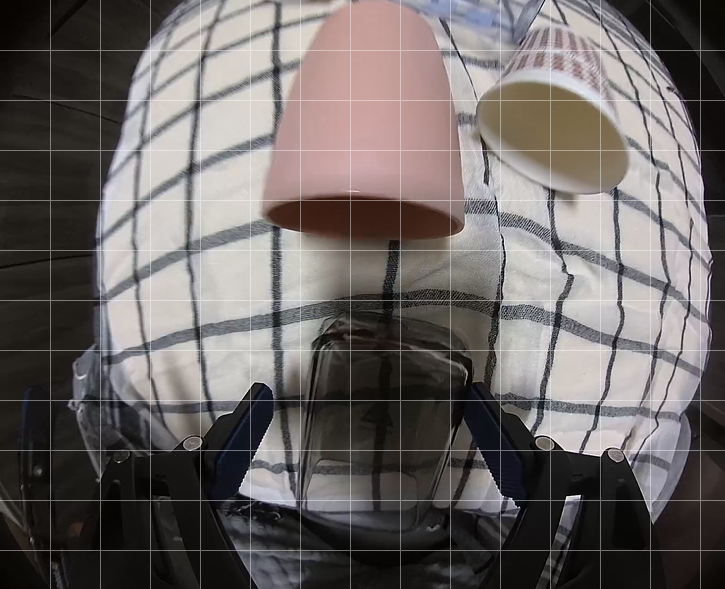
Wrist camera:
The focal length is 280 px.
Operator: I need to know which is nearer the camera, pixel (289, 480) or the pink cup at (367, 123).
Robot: the pink cup at (367, 123)
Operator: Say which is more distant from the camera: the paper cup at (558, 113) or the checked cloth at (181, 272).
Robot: the checked cloth
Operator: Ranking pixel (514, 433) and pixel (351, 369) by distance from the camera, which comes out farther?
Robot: pixel (351, 369)
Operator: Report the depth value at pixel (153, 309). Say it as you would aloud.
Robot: fifteen centimetres
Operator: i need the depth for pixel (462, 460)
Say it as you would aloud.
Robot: fifteen centimetres
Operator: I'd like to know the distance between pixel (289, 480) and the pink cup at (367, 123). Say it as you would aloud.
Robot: twenty-one centimetres
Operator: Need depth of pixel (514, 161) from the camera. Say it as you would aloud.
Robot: twelve centimetres
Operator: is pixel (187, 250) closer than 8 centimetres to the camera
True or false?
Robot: false
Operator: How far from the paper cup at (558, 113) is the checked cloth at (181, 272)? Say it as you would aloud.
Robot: twenty-one centimetres
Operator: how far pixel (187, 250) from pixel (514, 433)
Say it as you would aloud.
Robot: nineteen centimetres
